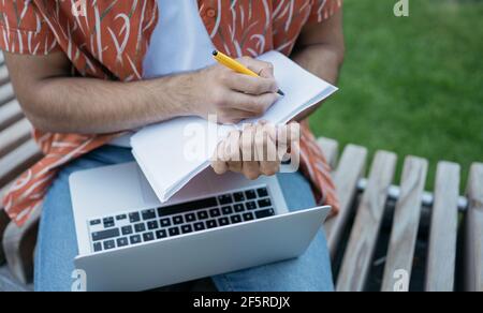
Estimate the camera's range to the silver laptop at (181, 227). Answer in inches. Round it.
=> I'd estimate 43 inches.
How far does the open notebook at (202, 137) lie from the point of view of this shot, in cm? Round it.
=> Depth: 105 centimeters.
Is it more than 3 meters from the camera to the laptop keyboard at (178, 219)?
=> No
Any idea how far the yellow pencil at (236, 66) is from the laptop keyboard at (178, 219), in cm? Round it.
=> Best guess: 23 centimeters.
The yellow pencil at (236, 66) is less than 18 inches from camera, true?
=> No
